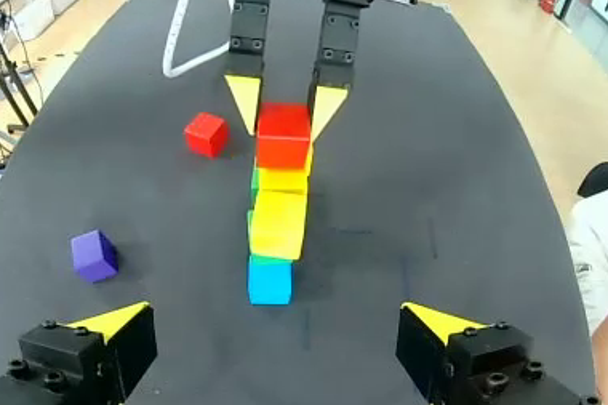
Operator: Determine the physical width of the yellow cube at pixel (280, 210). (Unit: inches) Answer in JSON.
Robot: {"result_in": 1.2}
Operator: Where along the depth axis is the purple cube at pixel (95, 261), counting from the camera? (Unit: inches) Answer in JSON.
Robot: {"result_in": 9.1}
